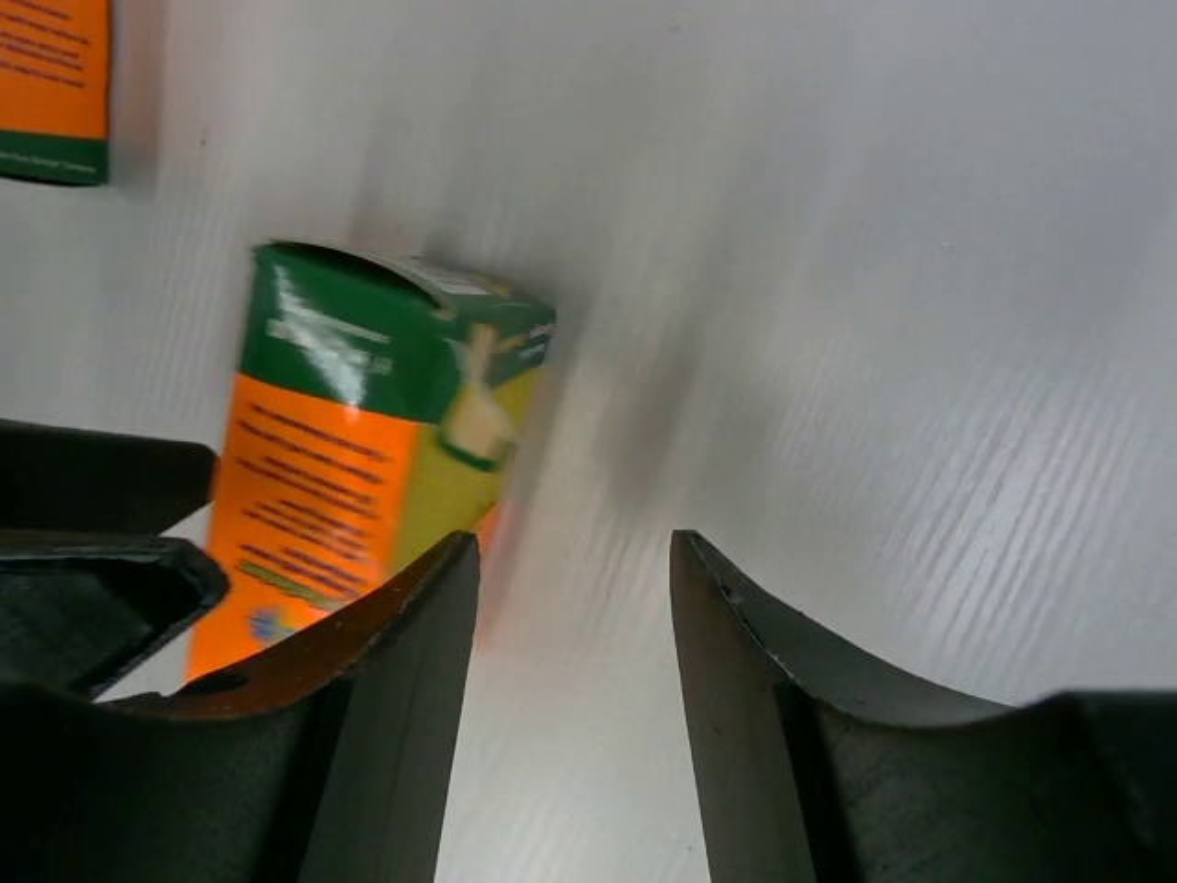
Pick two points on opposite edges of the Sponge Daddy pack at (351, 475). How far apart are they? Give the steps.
Real size ≈ 6.2 cm
Opposite edges: (222, 453), (494, 501)
Size in pixels = √((494 - 222)² + (501 - 453)²) = 276 px
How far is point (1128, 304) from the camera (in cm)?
15.9
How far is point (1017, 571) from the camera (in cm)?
17.5
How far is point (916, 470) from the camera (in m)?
0.178
